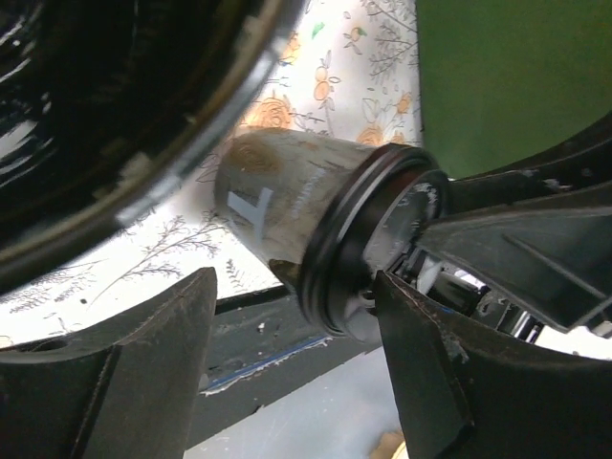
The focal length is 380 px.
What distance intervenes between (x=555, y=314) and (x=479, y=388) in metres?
0.14

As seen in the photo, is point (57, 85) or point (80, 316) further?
point (80, 316)

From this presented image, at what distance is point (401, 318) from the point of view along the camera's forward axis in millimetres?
110

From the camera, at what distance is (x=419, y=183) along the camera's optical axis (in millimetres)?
137

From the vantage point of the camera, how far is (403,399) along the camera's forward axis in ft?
0.35

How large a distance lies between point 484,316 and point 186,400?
0.43 metres

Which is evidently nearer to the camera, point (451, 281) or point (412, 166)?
point (412, 166)

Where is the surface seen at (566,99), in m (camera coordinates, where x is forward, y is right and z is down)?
(0.232, 0.168, -0.083)

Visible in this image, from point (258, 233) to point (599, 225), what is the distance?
143 mm

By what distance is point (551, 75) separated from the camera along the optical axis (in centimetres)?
22.9

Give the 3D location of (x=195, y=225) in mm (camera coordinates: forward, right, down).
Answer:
(204, -56, -4)

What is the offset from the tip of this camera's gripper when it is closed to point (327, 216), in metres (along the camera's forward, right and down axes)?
(-0.021, 0.011, -0.024)

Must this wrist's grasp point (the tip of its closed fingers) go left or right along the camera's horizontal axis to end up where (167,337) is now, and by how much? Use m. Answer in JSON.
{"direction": "left", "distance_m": 0.031}

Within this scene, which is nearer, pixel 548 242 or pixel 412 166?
pixel 412 166

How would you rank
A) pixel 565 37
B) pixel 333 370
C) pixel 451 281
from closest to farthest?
pixel 565 37, pixel 333 370, pixel 451 281

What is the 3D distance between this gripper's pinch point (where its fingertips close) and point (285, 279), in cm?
0.8

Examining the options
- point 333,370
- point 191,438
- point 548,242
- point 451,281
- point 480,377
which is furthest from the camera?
point 451,281

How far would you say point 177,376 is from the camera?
0.10 meters

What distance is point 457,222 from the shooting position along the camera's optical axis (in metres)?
0.16

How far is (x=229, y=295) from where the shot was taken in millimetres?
246

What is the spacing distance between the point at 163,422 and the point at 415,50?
0.30 meters

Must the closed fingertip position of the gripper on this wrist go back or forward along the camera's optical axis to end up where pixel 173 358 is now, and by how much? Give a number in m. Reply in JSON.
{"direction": "back", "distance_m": 0.051}

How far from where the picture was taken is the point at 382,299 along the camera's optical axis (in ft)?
0.43

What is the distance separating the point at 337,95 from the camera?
0.798 ft

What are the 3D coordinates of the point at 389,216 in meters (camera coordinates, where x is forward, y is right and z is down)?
(0.135, 0.033, -0.006)

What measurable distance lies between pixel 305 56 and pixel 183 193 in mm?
103

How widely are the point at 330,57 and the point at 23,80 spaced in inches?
6.29
